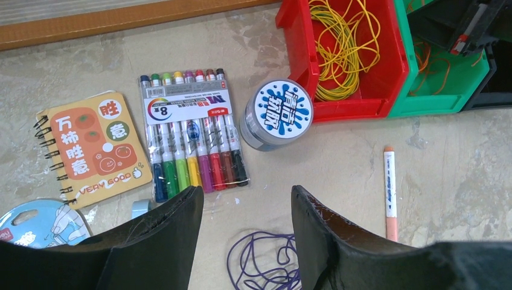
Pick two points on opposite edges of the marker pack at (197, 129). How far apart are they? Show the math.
Actual span ≈ 9.5 cm
Edges: (147, 139), (234, 122)
Span in pixels = sqrt((234 - 147)^2 + (139 - 122)^2) = 89 px
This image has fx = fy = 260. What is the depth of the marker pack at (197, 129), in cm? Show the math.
Depth = focal length * actual span / span in pixels = 260 * 9.5 / 89 = 27.8 cm
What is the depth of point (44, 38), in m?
0.258
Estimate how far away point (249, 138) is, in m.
0.289
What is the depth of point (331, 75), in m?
0.339
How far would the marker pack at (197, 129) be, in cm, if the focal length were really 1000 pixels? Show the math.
Depth = focal length * actual span / span in pixels = 1000 * 9.5 / 89 = 106.7 cm
